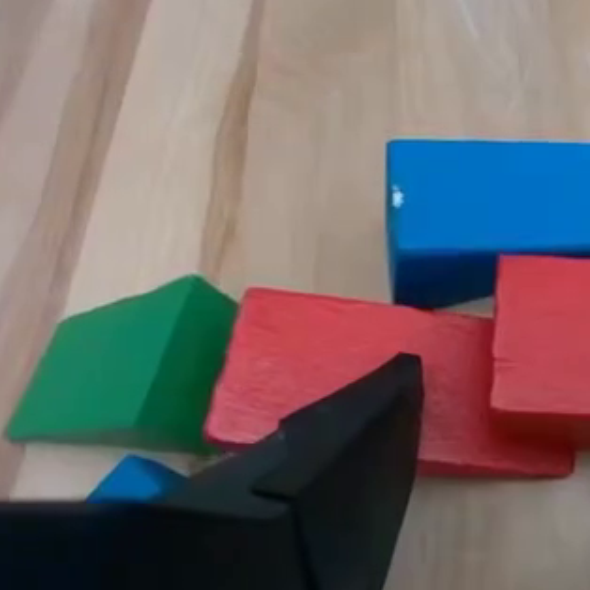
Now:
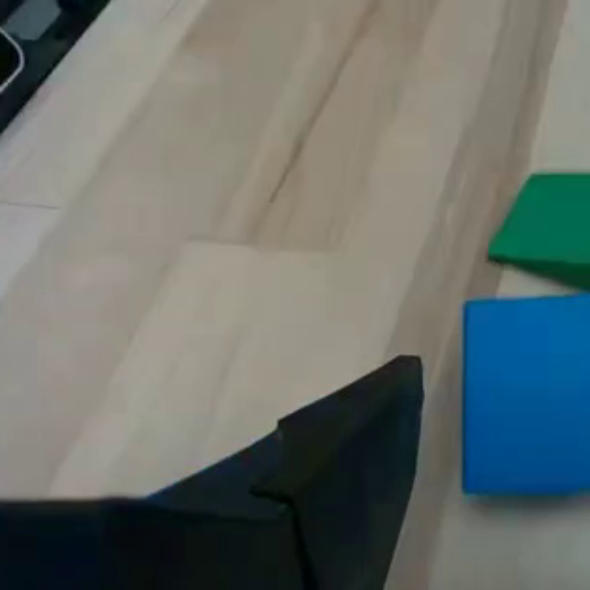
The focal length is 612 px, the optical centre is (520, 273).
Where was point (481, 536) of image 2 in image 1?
out of view
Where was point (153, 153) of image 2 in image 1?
out of view
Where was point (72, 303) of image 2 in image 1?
out of view
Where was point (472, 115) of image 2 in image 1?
[13, 268]
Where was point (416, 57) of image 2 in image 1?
out of view
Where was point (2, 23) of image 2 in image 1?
out of view
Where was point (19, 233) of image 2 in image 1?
out of view
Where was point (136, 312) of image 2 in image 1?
out of view
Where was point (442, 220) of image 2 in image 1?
out of view
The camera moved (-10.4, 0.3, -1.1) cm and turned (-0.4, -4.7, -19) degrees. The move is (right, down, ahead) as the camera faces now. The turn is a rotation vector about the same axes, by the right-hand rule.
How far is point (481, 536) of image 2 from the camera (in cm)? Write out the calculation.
Same point in image 1: out of view, so can't triangulate
Depth by eye: about 12.8 cm
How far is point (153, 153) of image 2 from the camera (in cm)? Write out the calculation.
Same point in image 1: out of view, so can't triangulate
Depth by eye: about 19.6 cm
